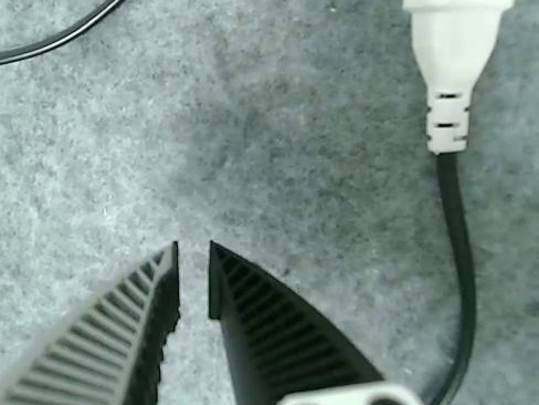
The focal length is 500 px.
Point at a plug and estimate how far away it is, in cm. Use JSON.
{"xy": [455, 23], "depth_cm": 11.6}
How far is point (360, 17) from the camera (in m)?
0.135
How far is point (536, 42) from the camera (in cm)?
12.3
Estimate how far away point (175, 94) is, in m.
0.152
